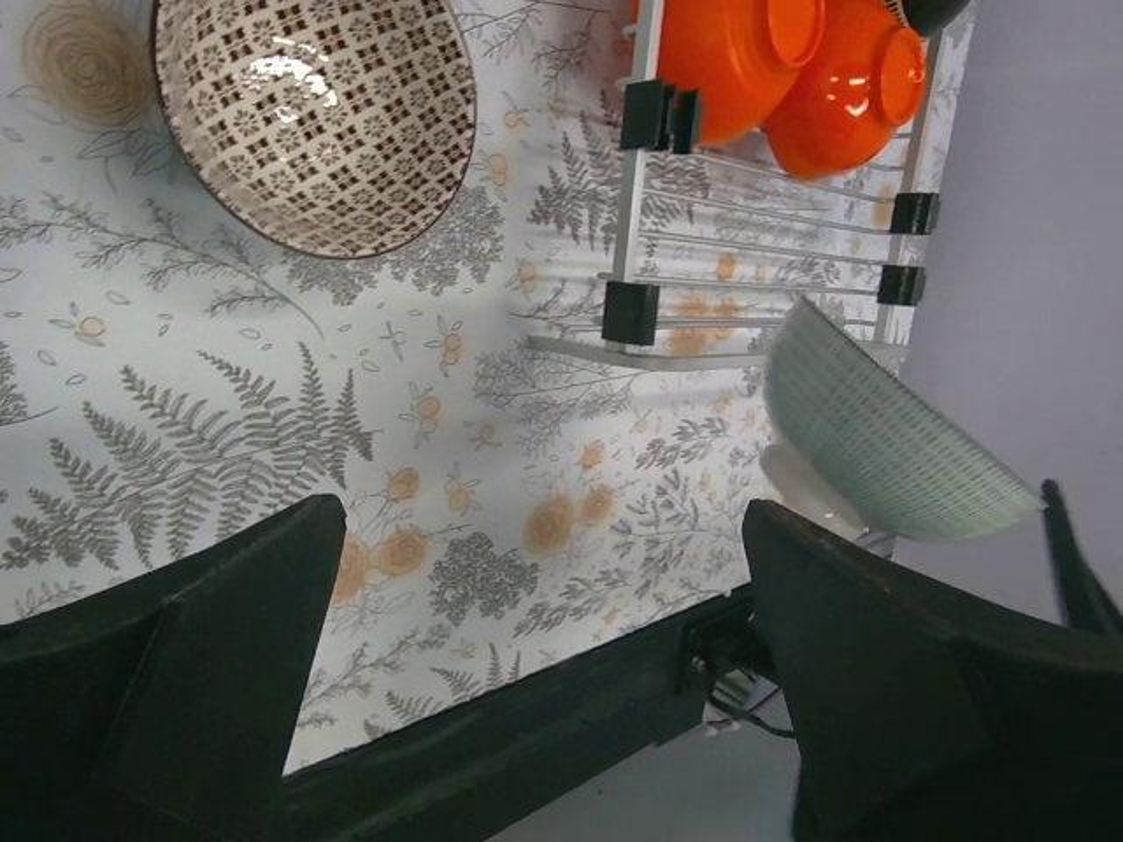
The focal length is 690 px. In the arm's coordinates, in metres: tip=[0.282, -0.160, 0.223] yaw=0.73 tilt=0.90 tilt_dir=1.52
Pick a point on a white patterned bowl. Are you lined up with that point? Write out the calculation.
White patterned bowl: pixel (915, 474)
Spot straight below the gripper: (232, 369)
Gap right in the picture ≈ 0.129 m
Gap up in the picture ≈ -0.015 m
Picture right, in the arm's axes = (cos(yaw), sin(yaw)) = (cos(0.73), sin(0.73)) = (0.745, 0.667)
Picture up, in the arm's axes = (-sin(yaw), cos(yaw)) = (-0.667, 0.745)
Move = gap right * picture right + gap up * picture up = 0.129 * (0.745, 0.667) + (-0.015) * (-0.667, 0.745) = (0.106, 0.075) m
Goal = tip + move = (0.282, -0.160) + (0.106, 0.075) = (0.388, -0.085) m
Length of the move = sqrt(0.106^2 + 0.075^2) = 0.130 m
Lined up (within 0.02 m)? 0.130 >= 0.02, so no
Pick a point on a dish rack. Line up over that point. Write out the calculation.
Dish rack: pixel (644, 325)
Spot straight below the gripper: (232, 369)
Gap right in the picture ≈ 0.164 m
Gap up in the picture ≈ 0.013 m
Picture right, in the arm's axes = (cos(yaw), sin(yaw)) = (cos(0.73), sin(0.73)) = (0.745, 0.667)
Picture up, in the arm's axes = (-sin(yaw), cos(yaw)) = (-0.667, 0.745)
Move = gap right * picture right + gap up * picture up = 0.164 * (0.745, 0.667) + 0.013 * (-0.667, 0.745) = (0.114, 0.119) m
Goal = tip + move = (0.282, -0.160) + (0.114, 0.119) = (0.396, -0.041) m
Length of the move = sqrt(0.114^2 + 0.119^2) = 0.165 m
Lined up to begin with (within 0.02 m)? 0.165 >= 0.02, so no
